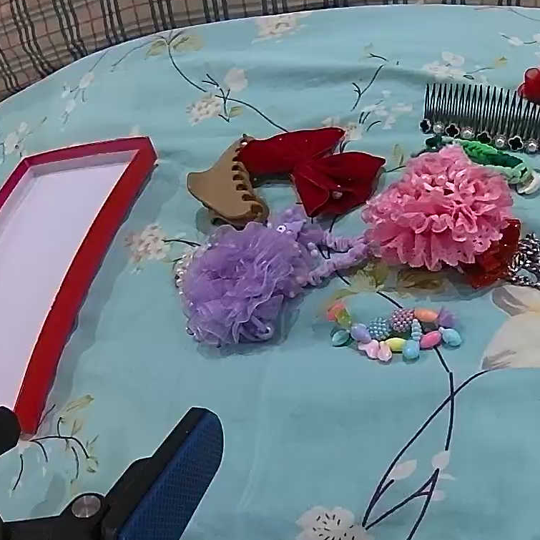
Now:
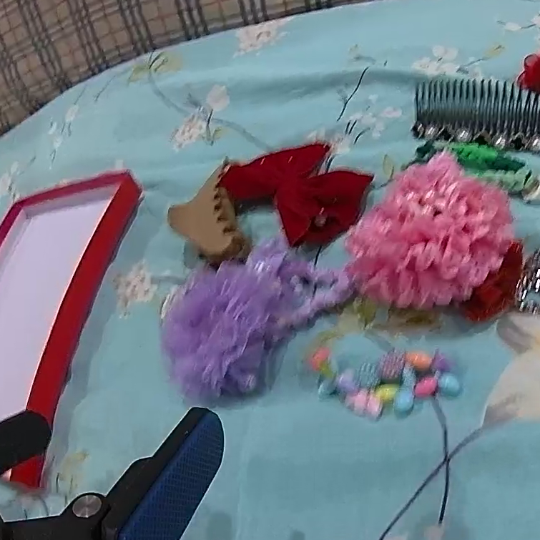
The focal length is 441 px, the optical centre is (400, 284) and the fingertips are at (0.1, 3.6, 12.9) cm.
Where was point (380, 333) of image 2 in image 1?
[389, 293]
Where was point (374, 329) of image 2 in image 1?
[384, 290]
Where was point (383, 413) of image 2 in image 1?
[393, 359]
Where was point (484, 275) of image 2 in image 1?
[487, 246]
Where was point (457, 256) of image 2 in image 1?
[466, 226]
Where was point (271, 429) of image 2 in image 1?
[288, 372]
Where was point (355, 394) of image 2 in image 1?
[367, 342]
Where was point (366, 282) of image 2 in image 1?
[383, 246]
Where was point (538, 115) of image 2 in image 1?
[535, 121]
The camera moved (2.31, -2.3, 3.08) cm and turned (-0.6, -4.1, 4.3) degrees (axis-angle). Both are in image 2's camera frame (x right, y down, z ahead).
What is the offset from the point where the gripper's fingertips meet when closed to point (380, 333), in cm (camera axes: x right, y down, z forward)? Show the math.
In image 1: (389, 293)
Lens distortion: small
Corrected for the turn = (389, 293) rotated by (0.6, 4.1, -4.3) degrees = (421, 288)
Parallax in y = 288 - 333 = -45 px
Pixels from centre = 288 - 284 = 4 px
Depth = (focal length × move down - pixels from centre × move ahead) / parallax = (441 × (-2.3) - 4 × 3.08) / (-45) = (-1014.3 - 12.32) / (-45) = -1026.62 / (-45) = 22.8 cm
Right of the camera = (x - centre x) × depth / focal length = (380 - 400) × 22.8 / 441 = -1.0 cm
Down from the camera = (y - centre y) × depth / focal length = (333 - 284) × 22.8 / 441 = 2.5 cm
From the fingertips = (right, down, depth) - fingertips = (-1.0, 2.5, 22.8) - (0.1, 3.6, 12.9) = (-1.1, -1.1, 9.9) cm
Between the fingers? no
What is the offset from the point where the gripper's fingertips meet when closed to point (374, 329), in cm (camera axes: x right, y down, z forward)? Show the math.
In image 1: (384, 290)
Lens distortion: small
Corrected for the turn = (384, 290) rotated by (0.6, 4.1, -4.3) degrees = (416, 285)
Parallax in y = 285 - 329 = -44 px
Pixels from centre = 285 - 284 = 1 px
Depth = (focal length × move down - pixels from centre × move ahead) / parallax = (441 × (-2.3) - 1 × 3.08) / (-44) = (-1014.3 - 3.08) / (-44) = -1017.38 / (-44) = 23.1 cm
Right of the camera = (x - centre x) × depth / focal length = (374 - 400) × 23.1 / 441 = -1.4 cm
Down from the camera = (y - centre y) × depth / focal length = (329 - 284) × 23.1 / 441 = 2.4 cm
From the fingertips = (right, down, depth) - fingertips = (-1.4, 2.4, 23.1) - (0.1, 3.6, 12.9) = (-1.5, -1.2, 10.2) cm
Between the fingers? no
